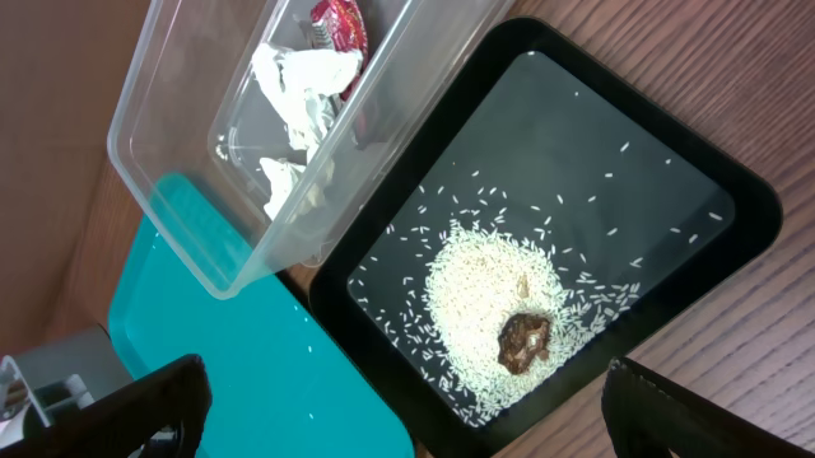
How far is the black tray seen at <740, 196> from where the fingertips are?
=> 238 millimeters
